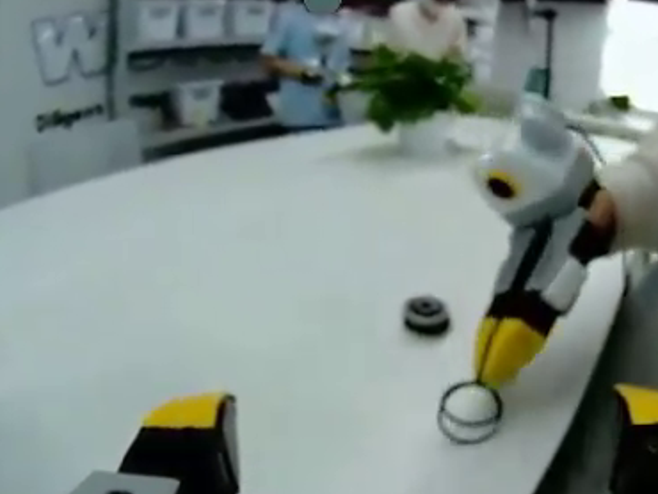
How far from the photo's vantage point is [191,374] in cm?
29.0

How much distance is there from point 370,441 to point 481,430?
0.074 metres

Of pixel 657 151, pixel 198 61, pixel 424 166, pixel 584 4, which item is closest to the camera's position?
pixel 657 151

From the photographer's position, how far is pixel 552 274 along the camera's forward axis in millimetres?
204

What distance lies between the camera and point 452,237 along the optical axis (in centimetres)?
50.3

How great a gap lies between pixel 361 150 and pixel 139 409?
97.0 cm

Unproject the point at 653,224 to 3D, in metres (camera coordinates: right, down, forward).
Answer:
(0.243, -0.013, 0.209)

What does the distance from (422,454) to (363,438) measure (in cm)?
4.0

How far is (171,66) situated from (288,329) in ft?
8.578

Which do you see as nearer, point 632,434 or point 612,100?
point 632,434

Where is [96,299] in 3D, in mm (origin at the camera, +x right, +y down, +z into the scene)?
(-285, 66, 393)

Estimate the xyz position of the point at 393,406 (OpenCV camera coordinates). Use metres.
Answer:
(0.042, 0.114, 0.251)

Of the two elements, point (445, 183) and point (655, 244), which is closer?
point (655, 244)

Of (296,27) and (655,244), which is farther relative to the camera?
(296,27)

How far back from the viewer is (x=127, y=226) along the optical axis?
1.990 feet

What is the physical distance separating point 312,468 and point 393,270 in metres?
0.263

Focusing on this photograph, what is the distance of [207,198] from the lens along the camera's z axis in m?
0.724

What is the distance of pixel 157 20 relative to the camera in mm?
1725

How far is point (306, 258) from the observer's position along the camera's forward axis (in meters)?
0.471

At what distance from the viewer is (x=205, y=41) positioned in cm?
192.9

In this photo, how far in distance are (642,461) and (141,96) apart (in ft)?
9.312

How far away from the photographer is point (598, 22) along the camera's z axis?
334.3 centimetres

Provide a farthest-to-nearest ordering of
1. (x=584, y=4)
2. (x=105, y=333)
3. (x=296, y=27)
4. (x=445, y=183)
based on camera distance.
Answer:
(x=584, y=4)
(x=296, y=27)
(x=445, y=183)
(x=105, y=333)
